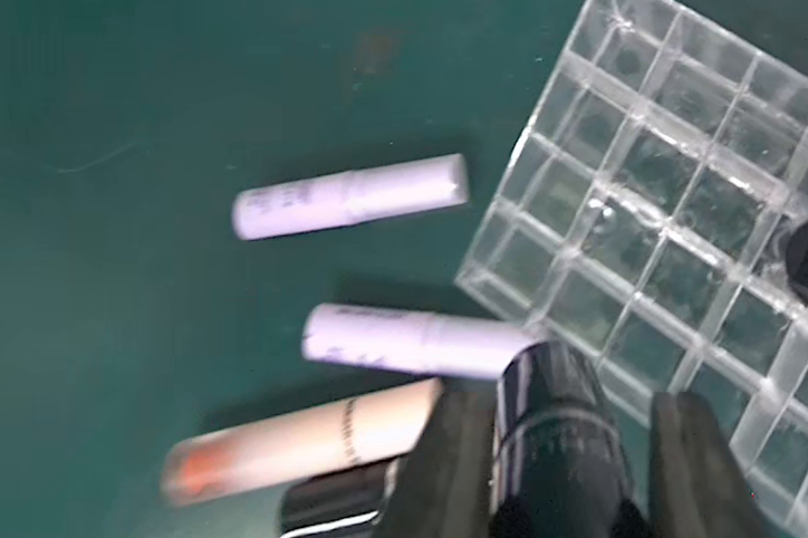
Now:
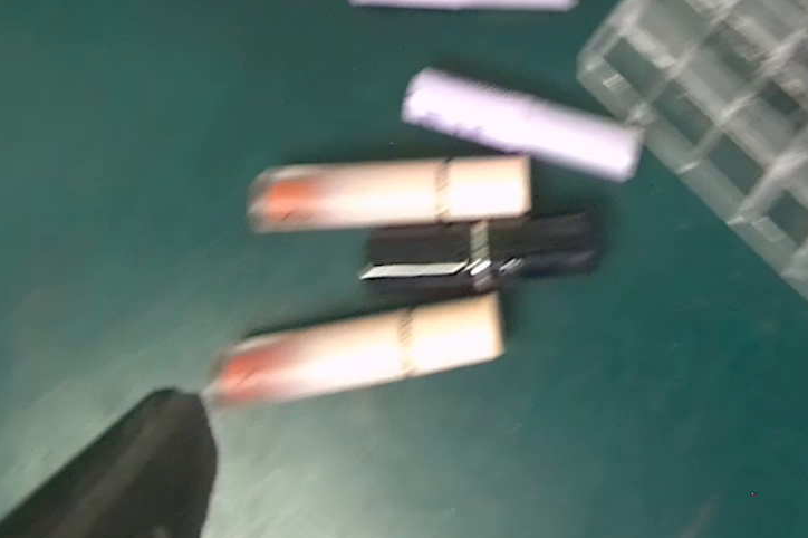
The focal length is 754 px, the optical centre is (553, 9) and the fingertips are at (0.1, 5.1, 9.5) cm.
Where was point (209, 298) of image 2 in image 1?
out of view
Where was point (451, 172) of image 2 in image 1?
[355, 414]
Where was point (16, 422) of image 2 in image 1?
out of view
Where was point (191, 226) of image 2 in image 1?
[118, 504]
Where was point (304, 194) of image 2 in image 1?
[215, 464]
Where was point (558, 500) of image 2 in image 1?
out of view
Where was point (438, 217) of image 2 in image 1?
[350, 463]
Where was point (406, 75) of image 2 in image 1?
[304, 311]
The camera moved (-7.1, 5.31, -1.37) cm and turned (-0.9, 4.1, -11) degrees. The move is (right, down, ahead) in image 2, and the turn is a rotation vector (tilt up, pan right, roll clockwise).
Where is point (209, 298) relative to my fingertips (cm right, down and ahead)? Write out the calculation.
In image 1: out of view, so can't triangulate
Estimated depth ~ 26.0 cm
Right of the camera ~ -11.9 cm
Down from the camera ~ 9.3 cm
From the fingertips = (right, down, depth) - fingertips = (-11.9, 9.3, 26.0) - (0.1, 5.1, 9.5) = (-12.0, 4.2, 16.5) cm
If I closed now, would that point be between the fingertips? no
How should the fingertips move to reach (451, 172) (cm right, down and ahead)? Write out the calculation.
In image 1: (355, 414)
Lens distortion: small
Without the rotation = (355, 414) rotated by (0.9, -4.1, 11) degrees = (224, 358)
Disparity in x = 224 - 451 = -227 px
Pixels from centre = 224 - 553 = -329 px
Depth = (focal length * move right - pixels from centre * move ahead) / disparity = (754 * (-7.1) - (-329) * (-1.37)) / (-227) = (-5353.4 - 450.73) / (-227) = -5804.13 / (-227) = 25.6 cm
Right of the camera ~ -3.5 cm
Down from the camera ~ 5.2 cm
From the fingertips = (right, down, depth) - fingertips = (-3.5, 5.2, 25.6) - (0.1, 5.1, 9.5) = (-3.6, 0.1, 16.1) cm
If I closed now, would that point be between the fingertips? no
